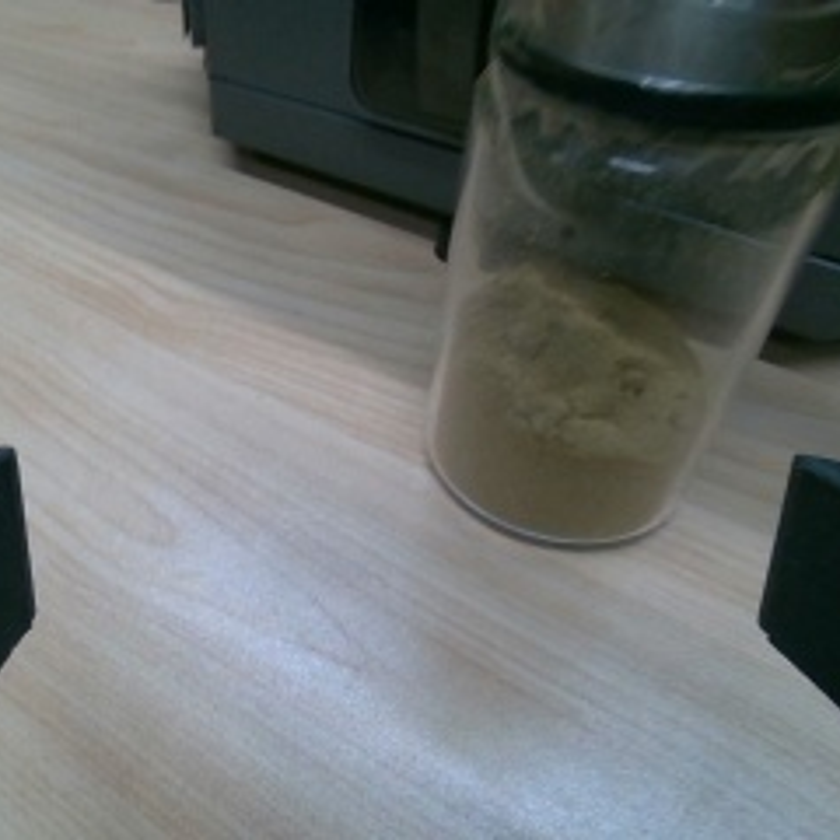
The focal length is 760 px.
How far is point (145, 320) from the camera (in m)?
0.29
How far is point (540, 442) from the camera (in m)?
0.19
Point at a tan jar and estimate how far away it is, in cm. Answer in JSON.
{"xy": [603, 334], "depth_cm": 16.6}
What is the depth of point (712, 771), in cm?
16.8
